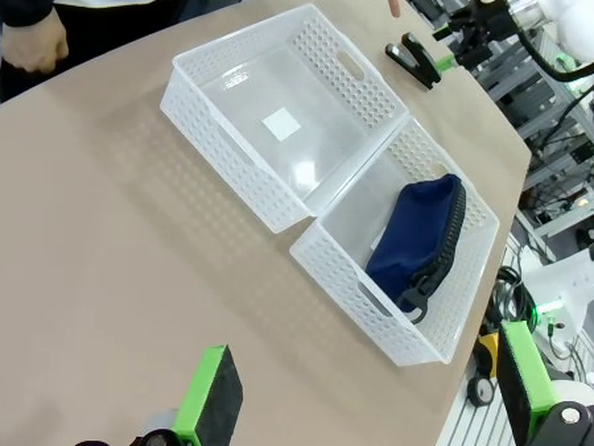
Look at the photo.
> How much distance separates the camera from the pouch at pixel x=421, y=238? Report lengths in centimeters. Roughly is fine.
56
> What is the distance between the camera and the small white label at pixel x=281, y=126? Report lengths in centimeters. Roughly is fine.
60
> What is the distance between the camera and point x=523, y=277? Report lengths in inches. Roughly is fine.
40
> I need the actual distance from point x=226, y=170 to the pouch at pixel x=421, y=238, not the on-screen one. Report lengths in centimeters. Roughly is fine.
24
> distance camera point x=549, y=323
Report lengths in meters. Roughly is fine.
0.94
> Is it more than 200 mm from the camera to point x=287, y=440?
Yes.
